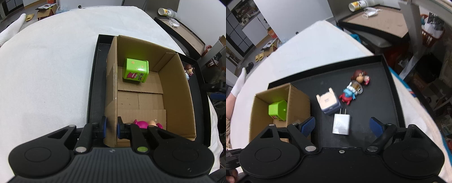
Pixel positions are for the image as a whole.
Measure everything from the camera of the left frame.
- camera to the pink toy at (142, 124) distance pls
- ~18.1cm
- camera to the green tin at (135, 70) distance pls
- ~21.1cm
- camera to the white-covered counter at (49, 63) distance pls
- ~24.9cm
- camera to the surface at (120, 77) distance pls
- ~25.2cm
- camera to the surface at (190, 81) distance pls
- ~31.8cm
